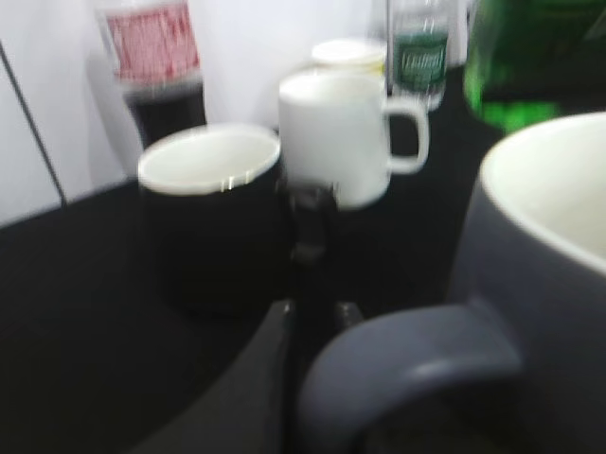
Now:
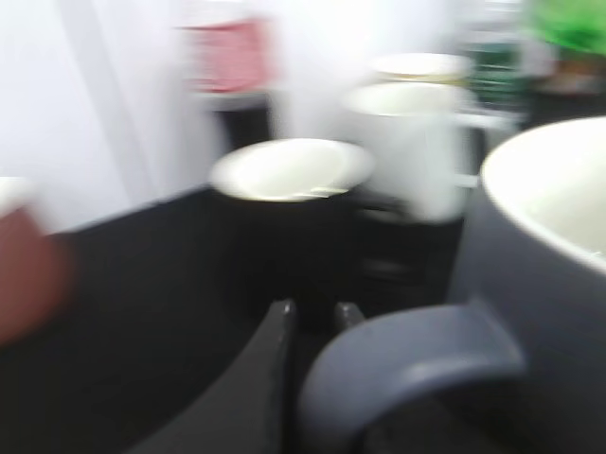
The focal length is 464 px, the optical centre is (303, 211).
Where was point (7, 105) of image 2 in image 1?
out of view
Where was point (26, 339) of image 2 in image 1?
out of view
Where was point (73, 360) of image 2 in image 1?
out of view
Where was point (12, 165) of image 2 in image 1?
out of view
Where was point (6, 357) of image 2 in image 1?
out of view
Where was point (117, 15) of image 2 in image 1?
out of view
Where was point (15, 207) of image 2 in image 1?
out of view
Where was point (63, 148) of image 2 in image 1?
out of view
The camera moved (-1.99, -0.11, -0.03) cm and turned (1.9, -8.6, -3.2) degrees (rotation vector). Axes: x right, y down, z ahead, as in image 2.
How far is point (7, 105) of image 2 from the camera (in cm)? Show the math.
In image 1: out of view, so can't triangulate
Depth ~ 34.2 cm
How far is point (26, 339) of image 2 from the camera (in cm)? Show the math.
In image 1: out of view, so can't triangulate
Depth ~ 29.3 cm
